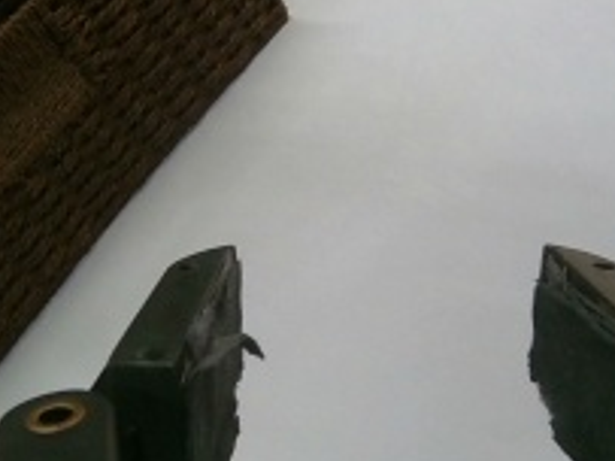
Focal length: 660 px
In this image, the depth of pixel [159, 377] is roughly 7.2 cm.
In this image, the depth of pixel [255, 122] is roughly 40.1 cm.
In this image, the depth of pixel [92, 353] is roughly 33.9 cm.
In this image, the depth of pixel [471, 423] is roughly 22.5 cm.
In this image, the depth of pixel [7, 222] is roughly 35.2 cm.
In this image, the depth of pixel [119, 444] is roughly 7.3 cm.
